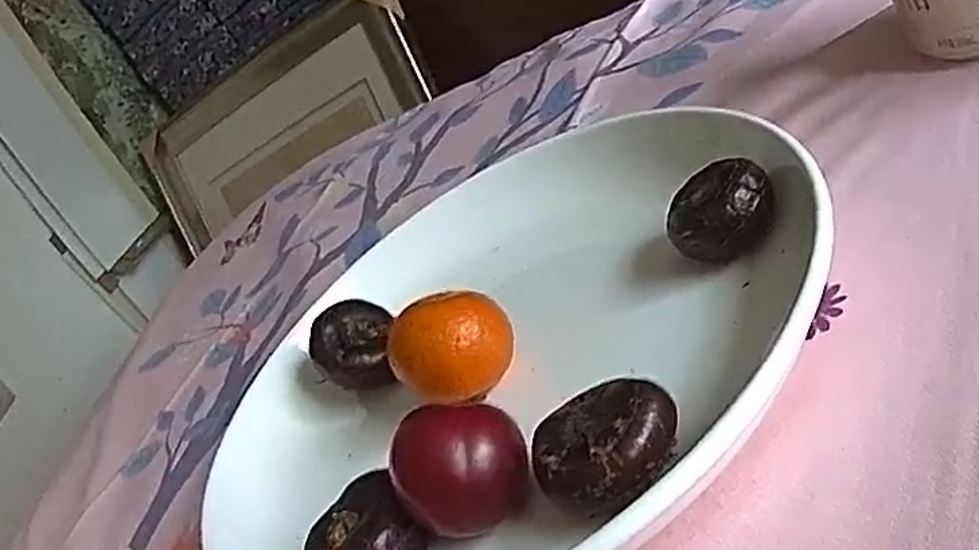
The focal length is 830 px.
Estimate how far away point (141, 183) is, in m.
1.456
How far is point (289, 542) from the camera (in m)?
0.285
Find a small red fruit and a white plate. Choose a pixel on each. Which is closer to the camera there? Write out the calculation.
Small red fruit: pixel (461, 480), depth ≈ 22.7 cm
White plate: pixel (560, 231), depth ≈ 35.8 cm
Compare the depths: 22.7 < 35.8
Closer to the camera: small red fruit
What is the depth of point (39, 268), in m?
1.255
